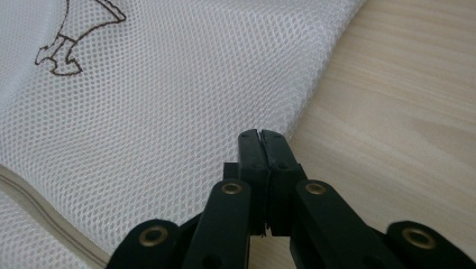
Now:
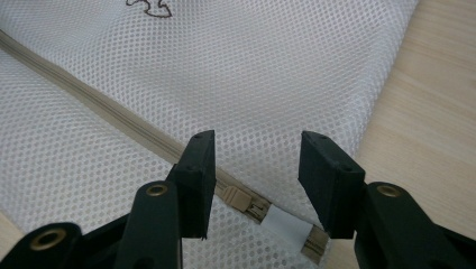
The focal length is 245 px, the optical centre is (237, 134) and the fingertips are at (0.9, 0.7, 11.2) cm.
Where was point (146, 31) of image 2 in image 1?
[54, 96]
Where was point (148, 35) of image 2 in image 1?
[57, 99]
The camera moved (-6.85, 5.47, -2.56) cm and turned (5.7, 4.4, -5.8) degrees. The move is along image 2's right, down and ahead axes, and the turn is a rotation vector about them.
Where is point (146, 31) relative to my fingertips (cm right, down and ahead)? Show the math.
Same point in image 1: (54, 96)
Lens distortion: small
Without the rotation = (54, 96) rotated by (-5.7, -4.4, 5.8) degrees = (30, 99)
Disparity in x = 30 - 146 = -116 px
Pixels from centre = 30 - 237 = -207 px
Depth = (focal length * move right - pixels from centre * move ahead) / disparity = (245 * (-6.85) - (-207) * (-2.56)) / (-116) = (-1678.25 - 529.92) / (-116) = -2208.17 / (-116) = 19.0 cm
Right of the camera = (x - centre x) * depth / focal length = (146 - 237) * 19.0 / 245 = -7.1 cm
Down from the camera = (y - centre y) * depth / focal length = (31 - 134) * 19.0 / 245 = -8.0 cm
From the fingertips = (right, down, depth) - fingertips = (-7.1, -8.0, 19.0) - (0.9, 0.7, 11.2) = (-8.0, -8.7, 7.8) cm
Would closing now pinch that exact spot? no
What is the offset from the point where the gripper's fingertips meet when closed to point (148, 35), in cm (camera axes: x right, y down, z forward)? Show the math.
Same point in image 1: (57, 99)
Lens distortion: small
Without the rotation = (57, 99) rotated by (-5.7, -4.4, 5.8) degrees = (33, 102)
Disparity in x = 33 - 148 = -115 px
Pixels from centre = 33 - 237 = -204 px
Depth = (focal length * move right - pixels from centre * move ahead) / disparity = (245 * (-6.85) - (-204) * (-2.56)) / (-115) = (-1678.25 - 522.24) / (-115) = -2200.49 / (-115) = 19.1 cm
Right of the camera = (x - centre x) * depth / focal length = (148 - 237) * 19.1 / 245 = -6.9 cm
Down from the camera = (y - centre y) * depth / focal length = (35 - 134) * 19.1 / 245 = -7.7 cm
From the fingertips = (right, down, depth) - fingertips = (-6.9, -7.7, 19.1) - (0.9, 0.7, 11.2) = (-7.8, -8.4, 7.9) cm
Would closing now pinch that exact spot? no
